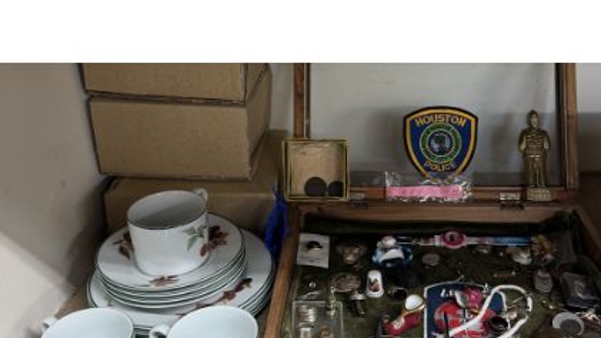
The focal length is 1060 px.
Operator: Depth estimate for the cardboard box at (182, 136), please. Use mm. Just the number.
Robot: 1120
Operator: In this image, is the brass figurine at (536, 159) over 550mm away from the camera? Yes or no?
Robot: yes
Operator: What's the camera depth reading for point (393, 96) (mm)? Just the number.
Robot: 1184
